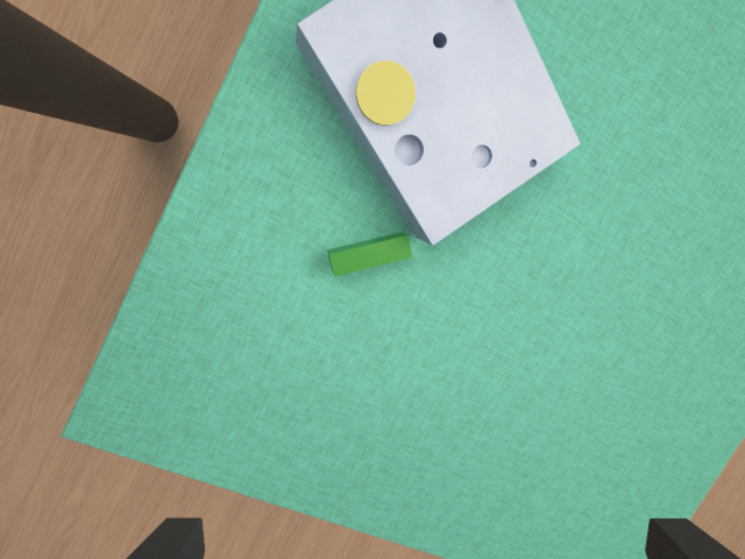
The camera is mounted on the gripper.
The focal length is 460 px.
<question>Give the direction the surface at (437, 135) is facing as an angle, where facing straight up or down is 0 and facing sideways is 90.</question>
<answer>0 degrees</answer>
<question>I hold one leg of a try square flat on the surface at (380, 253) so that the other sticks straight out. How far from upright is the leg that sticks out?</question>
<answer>0 degrees</answer>
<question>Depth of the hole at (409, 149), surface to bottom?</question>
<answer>1.1 centimeters</answer>
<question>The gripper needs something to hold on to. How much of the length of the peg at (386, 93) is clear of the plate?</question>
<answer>0.7 centimeters</answer>
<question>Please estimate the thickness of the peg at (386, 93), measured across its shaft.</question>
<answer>4.6 centimeters</answer>
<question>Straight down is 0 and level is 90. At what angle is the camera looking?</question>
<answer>17 degrees</answer>
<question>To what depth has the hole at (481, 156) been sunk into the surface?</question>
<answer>0.7 centimeters</answer>
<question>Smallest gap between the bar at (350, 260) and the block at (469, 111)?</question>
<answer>0.9 centimeters</answer>
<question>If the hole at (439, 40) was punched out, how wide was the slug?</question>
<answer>1.1 centimeters</answer>
